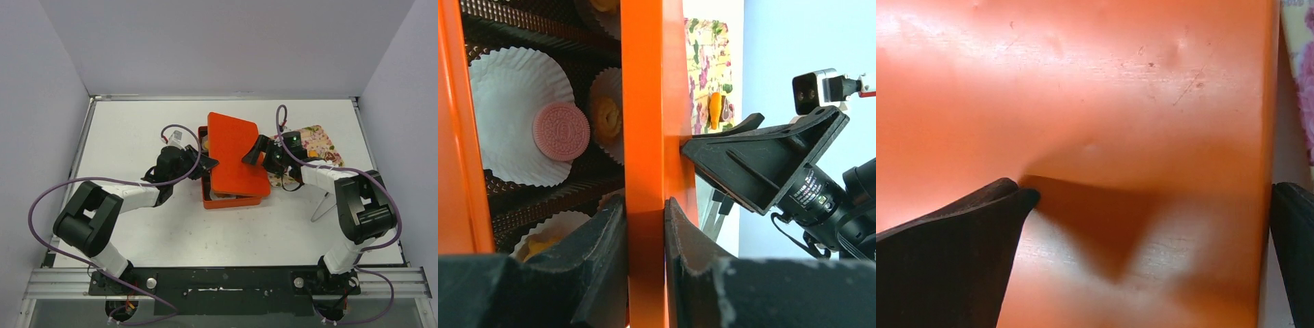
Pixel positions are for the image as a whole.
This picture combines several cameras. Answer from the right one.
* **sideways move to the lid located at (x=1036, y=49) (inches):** left: 1.4
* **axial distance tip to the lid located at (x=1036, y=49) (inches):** 1.1
